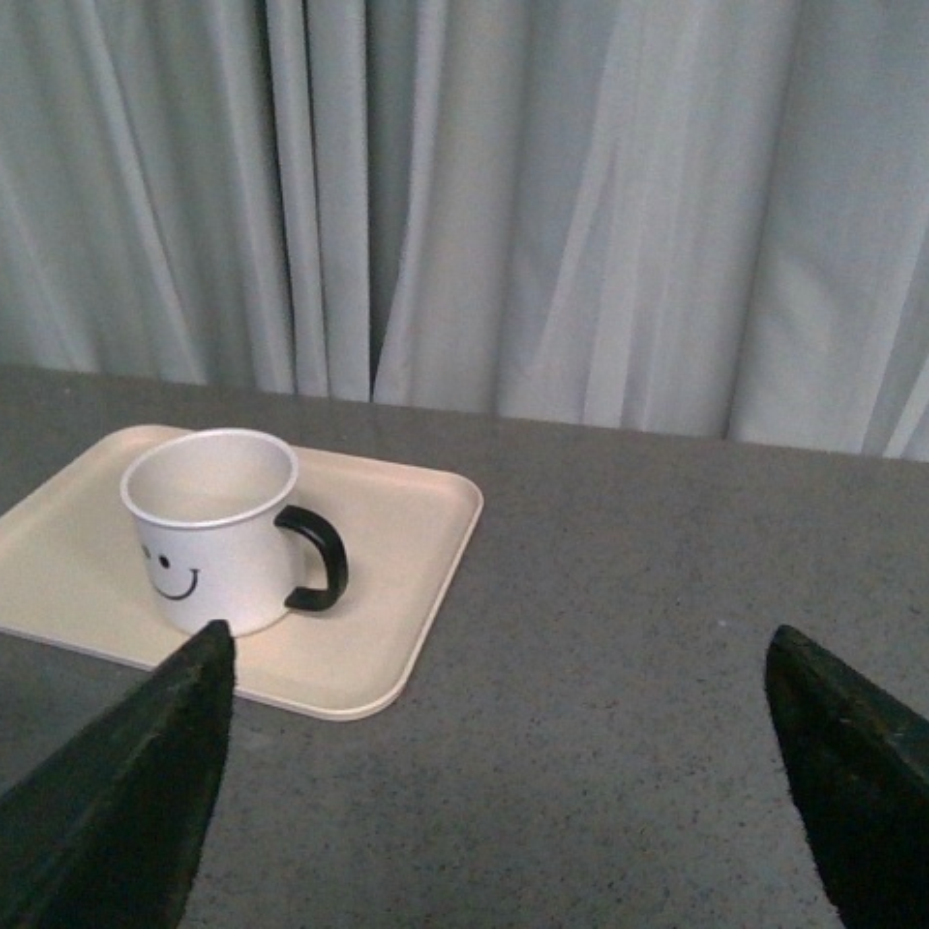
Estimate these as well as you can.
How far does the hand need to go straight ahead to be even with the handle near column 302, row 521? Estimated 25.6 centimetres.
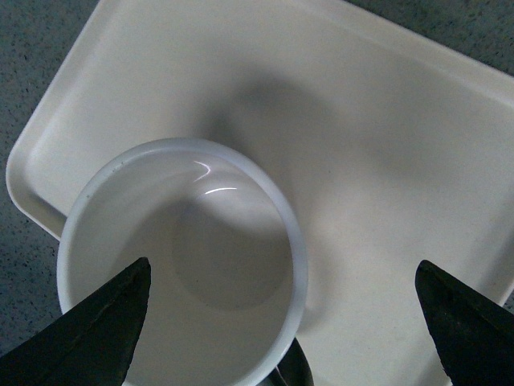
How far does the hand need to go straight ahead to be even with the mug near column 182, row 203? Estimated 9.4 centimetres.
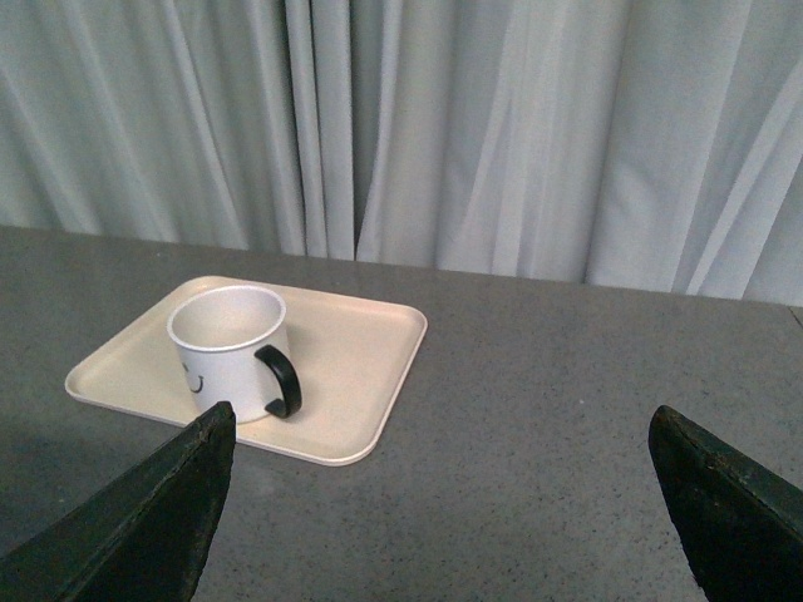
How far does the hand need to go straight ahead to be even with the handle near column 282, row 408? Estimated 24.0 centimetres.
